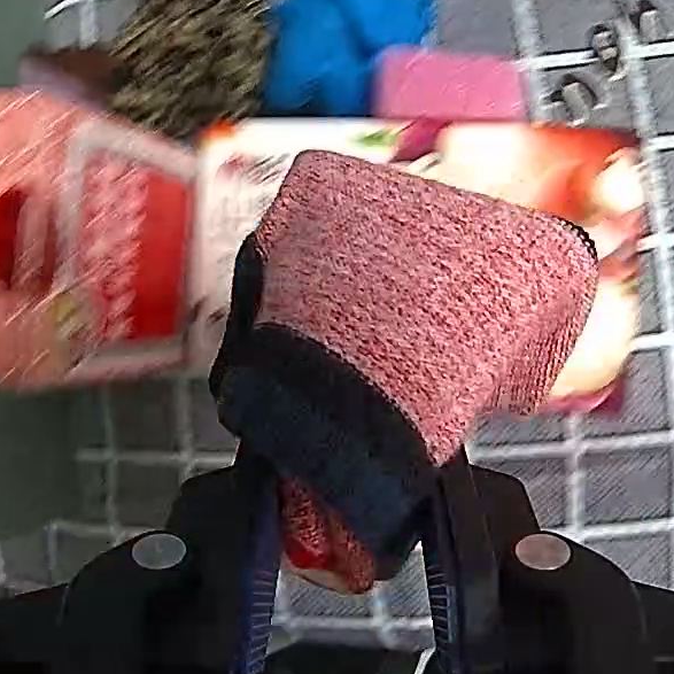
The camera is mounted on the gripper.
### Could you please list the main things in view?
Knitted fabric item, black gripper, colourful packages, pink block, blue object, grid-patterned surface

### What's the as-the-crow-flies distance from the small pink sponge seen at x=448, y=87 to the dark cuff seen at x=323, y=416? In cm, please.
15.5 centimeters

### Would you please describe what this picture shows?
A black gripper holds a reddish-pink knitted fabric item with a dark band above colourful packages and other objects on a grey surface with a white grid.

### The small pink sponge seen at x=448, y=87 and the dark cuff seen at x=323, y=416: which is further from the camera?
the small pink sponge

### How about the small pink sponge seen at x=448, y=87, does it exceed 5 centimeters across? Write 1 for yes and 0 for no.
0

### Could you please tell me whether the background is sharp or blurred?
Blurred by motion

